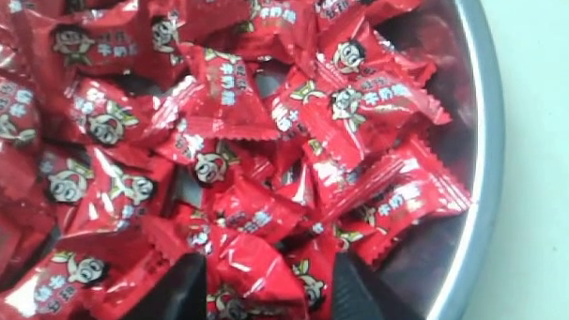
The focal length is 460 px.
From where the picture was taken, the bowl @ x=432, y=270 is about 13.7 centimetres away.
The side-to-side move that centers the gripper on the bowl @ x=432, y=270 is 4.8 centimetres right.
